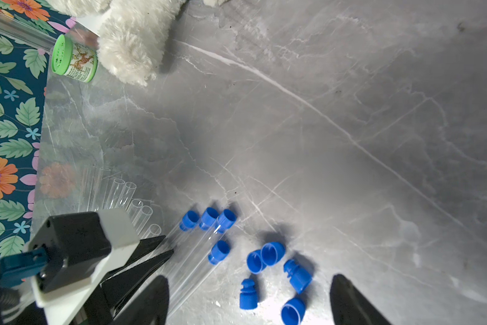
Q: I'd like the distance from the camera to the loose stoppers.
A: 157 millimeters
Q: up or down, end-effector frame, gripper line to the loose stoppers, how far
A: down: 73 millimeters
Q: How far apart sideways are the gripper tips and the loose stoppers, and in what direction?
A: right: 36 millimeters
